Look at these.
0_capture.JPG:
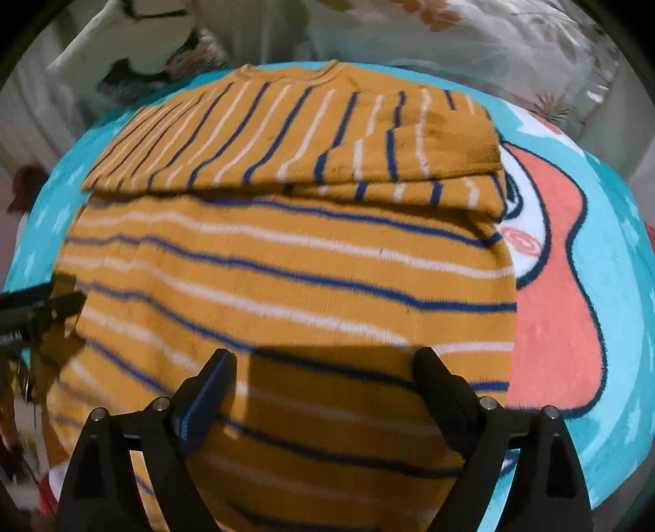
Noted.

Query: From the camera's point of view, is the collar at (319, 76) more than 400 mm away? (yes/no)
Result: no
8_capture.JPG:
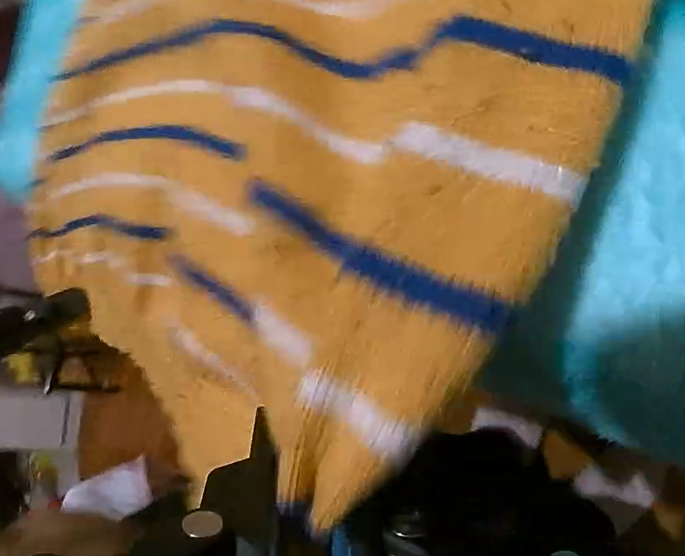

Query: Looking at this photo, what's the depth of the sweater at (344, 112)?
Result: Roughly 124 mm from the viewpoint.
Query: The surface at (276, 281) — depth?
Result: Roughly 121 mm.
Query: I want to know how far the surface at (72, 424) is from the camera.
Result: That's 2293 mm.
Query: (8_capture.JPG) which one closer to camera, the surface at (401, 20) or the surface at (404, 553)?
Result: That's the surface at (404, 553).
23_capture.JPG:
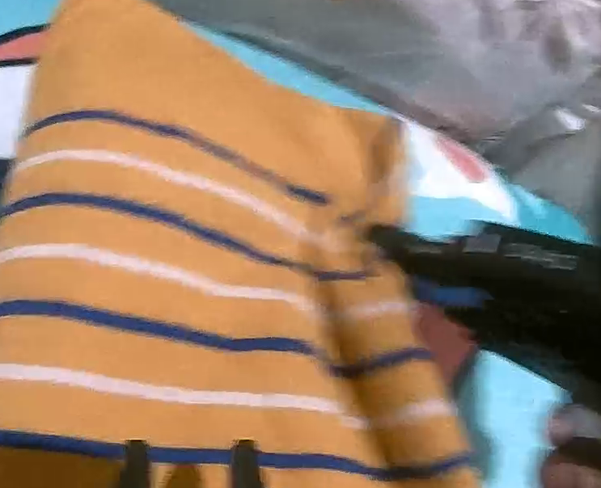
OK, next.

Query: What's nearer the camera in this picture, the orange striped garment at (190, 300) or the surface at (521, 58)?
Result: The orange striped garment at (190, 300), I think.
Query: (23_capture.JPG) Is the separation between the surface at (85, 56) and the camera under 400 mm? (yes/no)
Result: yes
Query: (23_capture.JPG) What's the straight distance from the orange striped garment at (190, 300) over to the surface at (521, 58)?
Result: They're about 363 mm apart.
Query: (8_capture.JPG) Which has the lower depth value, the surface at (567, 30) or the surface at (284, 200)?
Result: the surface at (567, 30)
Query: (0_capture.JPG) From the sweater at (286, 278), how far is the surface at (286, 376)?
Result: roughly 49 mm
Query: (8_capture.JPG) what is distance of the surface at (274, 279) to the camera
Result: Around 121 mm.
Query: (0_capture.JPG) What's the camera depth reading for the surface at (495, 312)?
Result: Maybe 115 mm.
